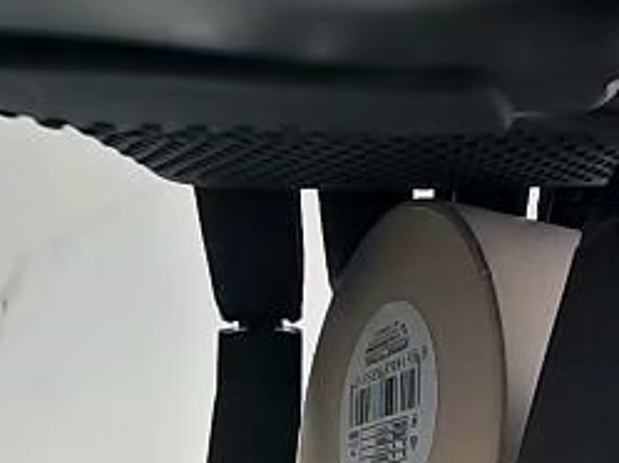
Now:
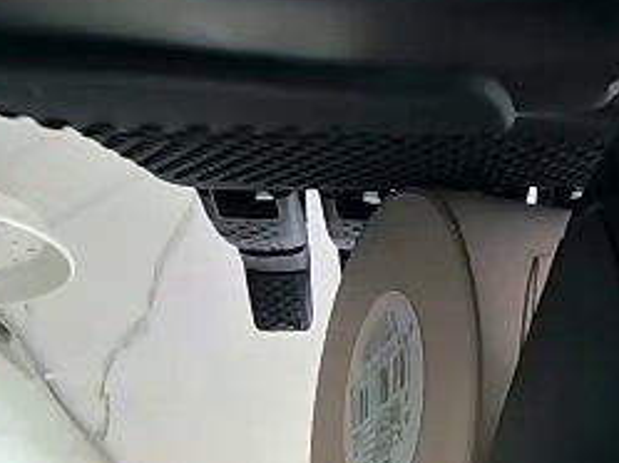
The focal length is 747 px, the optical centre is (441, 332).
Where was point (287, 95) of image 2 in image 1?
on the gripper
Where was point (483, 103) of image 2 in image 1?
on the gripper
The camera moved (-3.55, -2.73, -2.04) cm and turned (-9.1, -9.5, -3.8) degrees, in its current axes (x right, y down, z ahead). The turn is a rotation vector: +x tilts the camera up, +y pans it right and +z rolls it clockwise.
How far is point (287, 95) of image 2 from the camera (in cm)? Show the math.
Match in image 1: it moves with the camera, so can't triangulate
Depth ~ 6.1 cm
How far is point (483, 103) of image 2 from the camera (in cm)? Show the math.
Match in image 1: it moves with the camera, so can't triangulate
Depth ~ 6.1 cm
